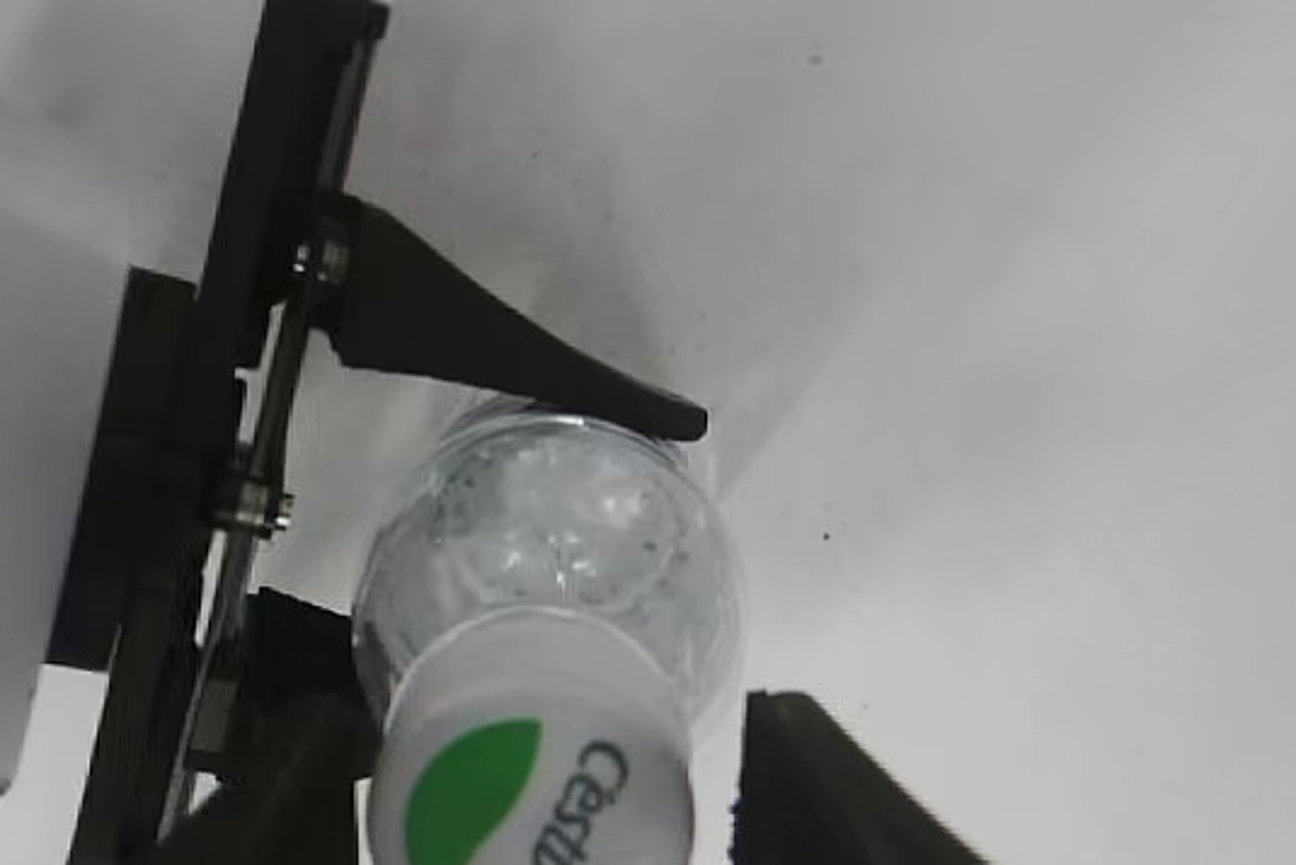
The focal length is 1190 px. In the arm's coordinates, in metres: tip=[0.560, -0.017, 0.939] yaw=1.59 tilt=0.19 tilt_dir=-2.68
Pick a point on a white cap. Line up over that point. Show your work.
White cap: pixel (529, 822)
Spot straight below the gripper: (551, 786)
Error right in the picture ≈ -0.001 m
Error up in the picture ≈ 0.001 m
Picture right, in the arm's axes = (cos(yaw), sin(yaw)) = (cos(1.59), sin(1.59)) = (-0.019, 1.000)
Picture up, in the arm's axes = (-sin(yaw), cos(yaw)) = (-1.000, -0.019)
Move = error right × picture right + error up × picture up = -0.001 × (-0.019, 1.000) + 0.001 × (-1.000, -0.019) = (-0.001, -0.001) m
New position = tip + move = (0.560, -0.017) + (-0.001, -0.001) = (0.559, -0.018) m
Length of the move = √((-0.001)² + (-0.001)²) = 0.001 m
Already lined up (within 0.02 m)? 0.001 < 0.02, so yes
